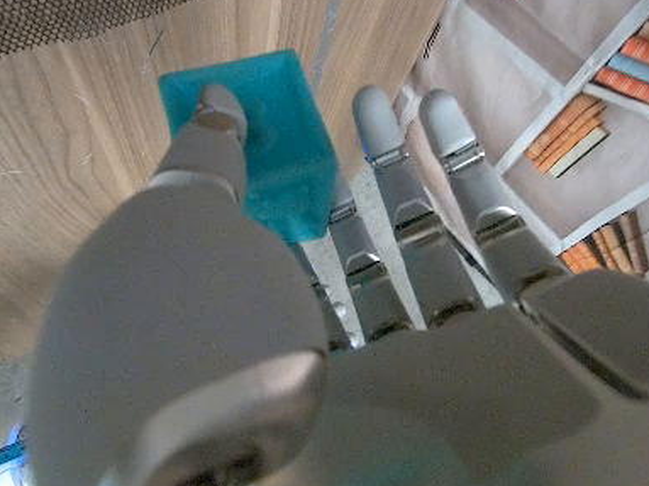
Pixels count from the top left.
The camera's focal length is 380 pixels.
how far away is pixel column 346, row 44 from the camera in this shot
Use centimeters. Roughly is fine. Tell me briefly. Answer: Maybe 47 centimetres.
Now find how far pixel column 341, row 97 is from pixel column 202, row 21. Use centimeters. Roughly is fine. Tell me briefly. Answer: Close to 31 centimetres.
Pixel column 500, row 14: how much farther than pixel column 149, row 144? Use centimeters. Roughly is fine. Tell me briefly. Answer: Something like 17 centimetres.
